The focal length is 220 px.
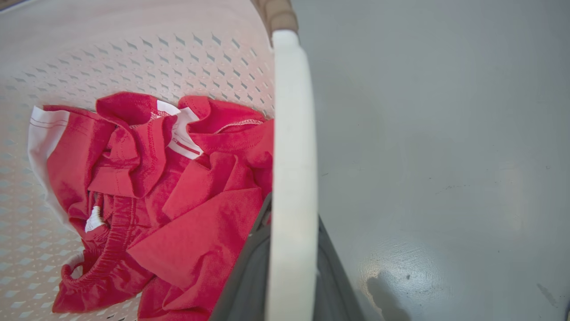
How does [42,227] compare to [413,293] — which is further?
[42,227]

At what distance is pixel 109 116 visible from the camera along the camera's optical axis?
16.7 cm

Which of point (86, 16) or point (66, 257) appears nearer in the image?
point (86, 16)

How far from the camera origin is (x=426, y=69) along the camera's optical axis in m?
0.155

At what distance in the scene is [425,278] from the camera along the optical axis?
15.3 centimetres

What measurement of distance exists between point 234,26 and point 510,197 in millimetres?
196

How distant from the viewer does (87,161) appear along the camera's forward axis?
0.574 ft

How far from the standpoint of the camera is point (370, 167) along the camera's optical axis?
164mm

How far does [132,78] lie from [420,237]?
235 mm

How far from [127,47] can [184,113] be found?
0.163 feet

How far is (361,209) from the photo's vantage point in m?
0.165

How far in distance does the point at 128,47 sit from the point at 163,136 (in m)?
0.059

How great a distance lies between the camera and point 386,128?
16.1 cm

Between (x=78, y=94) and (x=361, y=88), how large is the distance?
225 millimetres

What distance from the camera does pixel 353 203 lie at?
16.7 cm

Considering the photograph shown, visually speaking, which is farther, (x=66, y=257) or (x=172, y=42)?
(x=66, y=257)

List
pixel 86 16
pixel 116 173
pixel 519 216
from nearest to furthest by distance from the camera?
pixel 86 16 < pixel 519 216 < pixel 116 173

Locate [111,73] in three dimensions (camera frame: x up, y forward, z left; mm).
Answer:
(74, 150, 123)

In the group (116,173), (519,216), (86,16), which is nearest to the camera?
(86,16)

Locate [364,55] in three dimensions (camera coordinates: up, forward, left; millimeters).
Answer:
(96, 168, -61)

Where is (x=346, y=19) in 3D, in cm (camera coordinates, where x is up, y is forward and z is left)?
(12.9, 17.3, -4.9)

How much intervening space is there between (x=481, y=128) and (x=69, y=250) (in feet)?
1.142

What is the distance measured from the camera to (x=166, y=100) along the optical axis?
0.566ft
